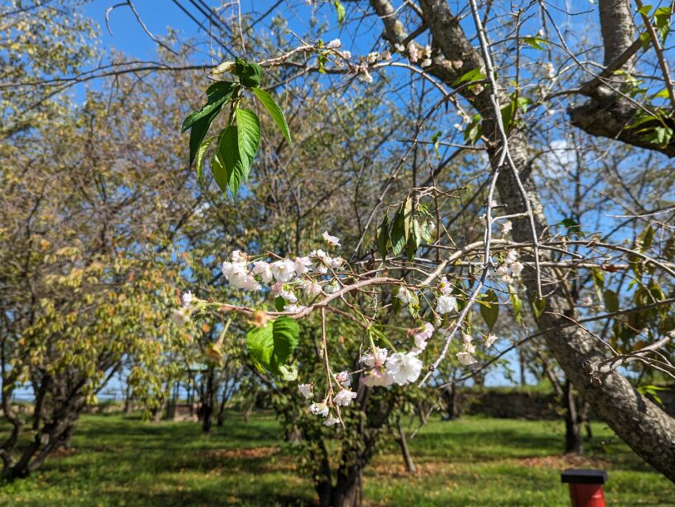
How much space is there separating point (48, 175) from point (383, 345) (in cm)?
631

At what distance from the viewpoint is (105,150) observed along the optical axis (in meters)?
6.76

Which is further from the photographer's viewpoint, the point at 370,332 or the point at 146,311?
the point at 146,311

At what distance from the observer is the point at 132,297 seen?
5.19 m

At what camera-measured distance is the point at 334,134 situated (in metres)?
6.44

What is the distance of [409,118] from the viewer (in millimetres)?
3608

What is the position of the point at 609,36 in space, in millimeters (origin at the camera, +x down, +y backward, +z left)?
(-972, -2400, -1219)

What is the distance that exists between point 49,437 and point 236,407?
44.2 feet

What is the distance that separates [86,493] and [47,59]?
19.5ft

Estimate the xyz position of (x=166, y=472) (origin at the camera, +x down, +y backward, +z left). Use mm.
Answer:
(3205, -8093, 2507)

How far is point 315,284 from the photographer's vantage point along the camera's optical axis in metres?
1.08

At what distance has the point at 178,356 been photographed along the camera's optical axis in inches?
241

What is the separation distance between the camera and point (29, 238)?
244 inches

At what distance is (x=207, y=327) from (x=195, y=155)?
1.20 feet

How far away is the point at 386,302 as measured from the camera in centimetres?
202

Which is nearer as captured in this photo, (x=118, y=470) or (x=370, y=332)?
(x=370, y=332)

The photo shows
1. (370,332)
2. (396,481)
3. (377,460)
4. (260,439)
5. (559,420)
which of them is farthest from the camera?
(559,420)

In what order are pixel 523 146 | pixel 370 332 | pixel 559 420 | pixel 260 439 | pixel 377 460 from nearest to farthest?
pixel 370 332 < pixel 523 146 < pixel 377 460 < pixel 260 439 < pixel 559 420

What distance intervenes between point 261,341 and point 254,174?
6512 mm

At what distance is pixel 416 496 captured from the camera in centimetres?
656

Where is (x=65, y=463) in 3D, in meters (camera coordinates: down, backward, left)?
(3.27, -8.63, 4.24)

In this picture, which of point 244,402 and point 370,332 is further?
point 244,402

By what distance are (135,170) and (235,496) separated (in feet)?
13.7
